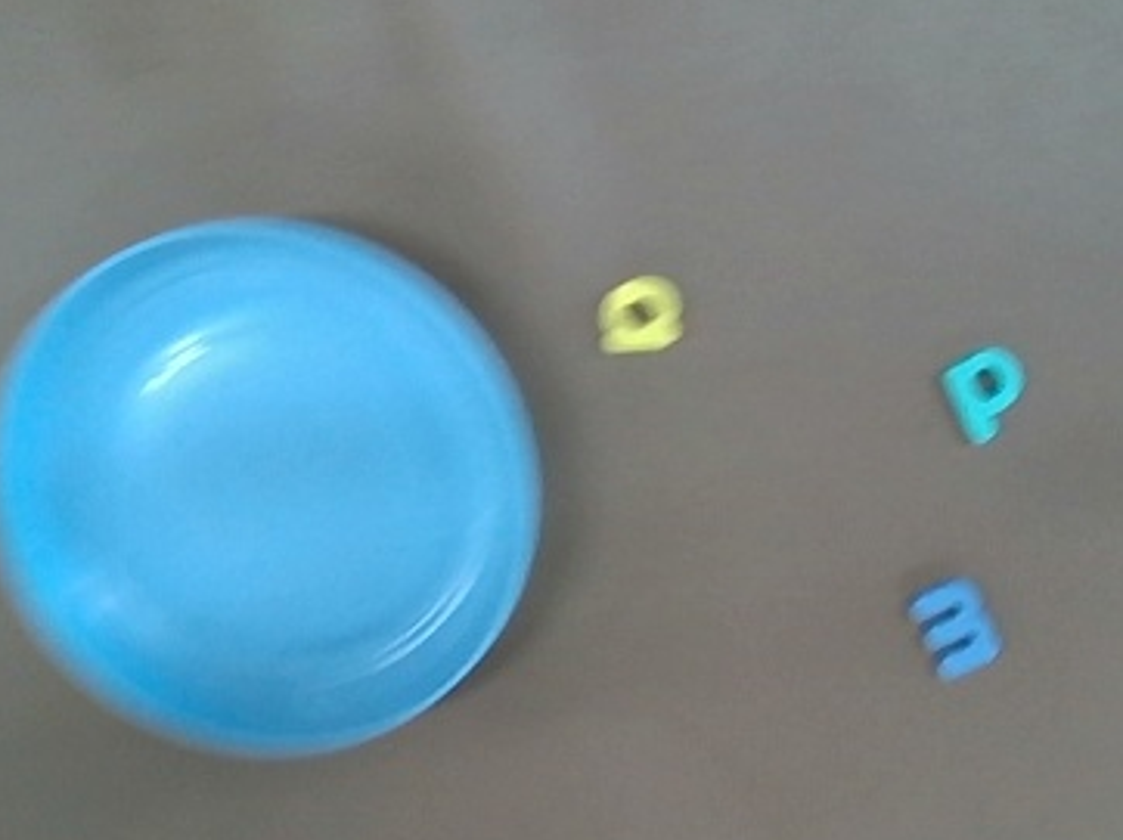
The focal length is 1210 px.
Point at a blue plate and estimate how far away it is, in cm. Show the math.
Location: (262, 478)
Edges: (260, 221), (260, 751)
Apparent size = 751 − 221 = 530 px
Real size ≈ 20.0 cm
Distance = focal length × real size ÷ apparent size = 1210 × 20.0 ÷ 530 = 45.7 cm
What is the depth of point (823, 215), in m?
0.431
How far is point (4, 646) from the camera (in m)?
0.477
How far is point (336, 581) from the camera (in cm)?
46.3
